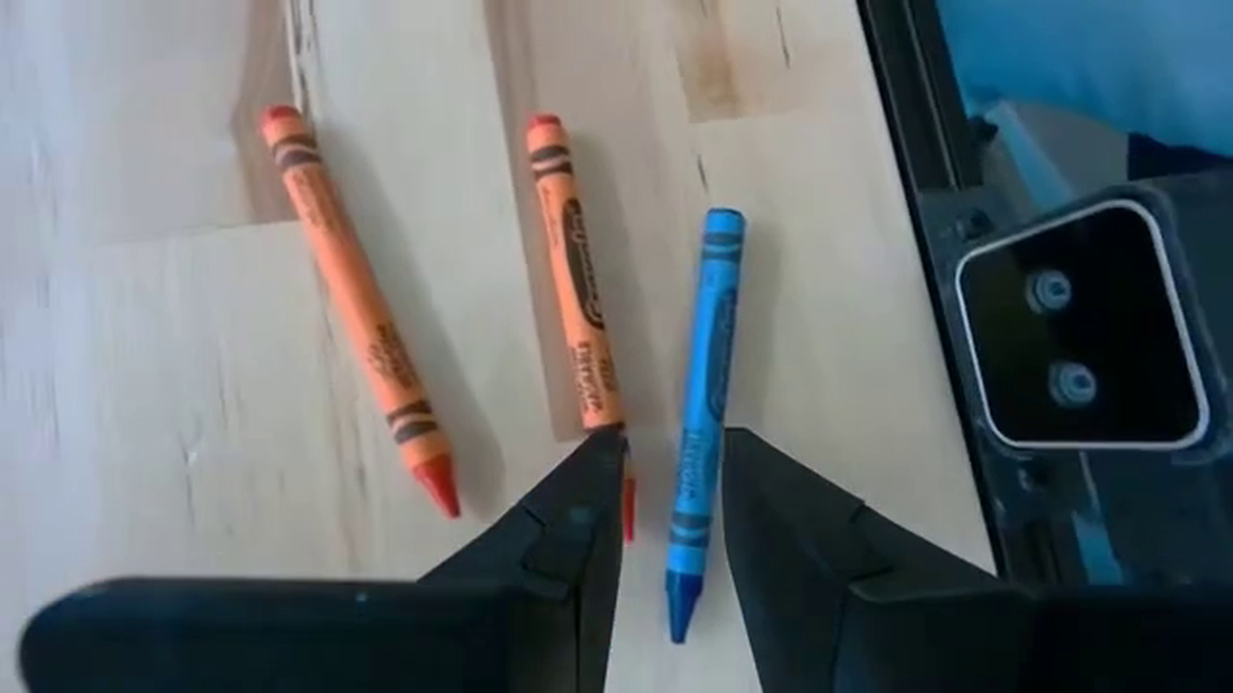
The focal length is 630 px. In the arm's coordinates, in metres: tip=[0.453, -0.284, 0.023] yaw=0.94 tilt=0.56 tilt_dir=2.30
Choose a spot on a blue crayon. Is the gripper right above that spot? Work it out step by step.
Blue crayon: pixel (702, 393)
Spot straight below the gripper: (651, 464)
Error right in the picture ≈ 0.010 m
Error up in the picture ≈ 0.015 m
Picture right, in the arm's axes = (cos(yaw), sin(yaw)) = (cos(0.94), sin(0.94)) = (0.590, 0.808)
Picture up, in the arm's axes = (-sin(yaw), cos(yaw)) = (-0.808, 0.590)
Move = error right × picture right + error up × picture up = 0.010 × (0.590, 0.808) + 0.015 × (-0.808, 0.590) = (-0.006, 0.017) m
Target = tip + move = (0.453, -0.284) + (-0.006, 0.017) = (0.447, -0.267) m
Length of the move = √((-0.006)² + 0.017²) = 0.018 m
Lined up (within 0.02 m)? 0.018 < 0.02, so yes
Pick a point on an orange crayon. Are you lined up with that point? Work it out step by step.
Orange crayon: pixel (577, 289)
Spot straight below the gripper: (651, 464)
Error right in the picture ≈ -0.017 m
Error up in the picture ≈ 0.036 m
Picture right, in the arm's axes = (cos(yaw), sin(yaw)) = (cos(0.94), sin(0.94)) = (0.590, 0.808)
Picture up, in the arm's axes = (-sin(yaw), cos(yaw)) = (-0.808, 0.590)
Move = error right × picture right + error up × picture up = -0.017 × (0.590, 0.808) + 0.036 × (-0.808, 0.590) = (-0.039, 0.008) m
Target = tip + move = (0.453, -0.284) + (-0.039, 0.008) = (0.414, -0.276) m
Length of the move = √((-0.039)² + 0.008²) = 0.040 m
Lined up (within 0.02 m)? 0.040 ≥ 0.02, so no
